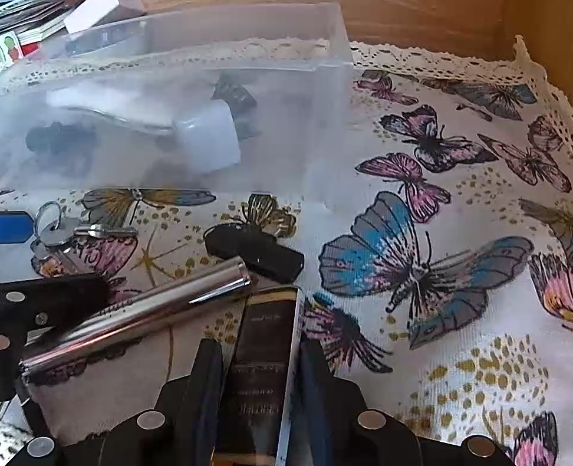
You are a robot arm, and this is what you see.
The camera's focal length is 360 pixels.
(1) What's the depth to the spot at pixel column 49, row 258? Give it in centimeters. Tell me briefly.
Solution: The depth is 15.8 centimeters.
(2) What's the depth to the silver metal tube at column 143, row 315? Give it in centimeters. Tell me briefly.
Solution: The depth is 12.4 centimeters.
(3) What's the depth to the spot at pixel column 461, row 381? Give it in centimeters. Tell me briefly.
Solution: The depth is 9.4 centimeters.
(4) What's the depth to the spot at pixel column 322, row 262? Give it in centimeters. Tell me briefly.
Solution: The depth is 15.6 centimeters.
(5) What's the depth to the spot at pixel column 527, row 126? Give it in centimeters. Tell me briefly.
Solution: The depth is 25.8 centimeters.
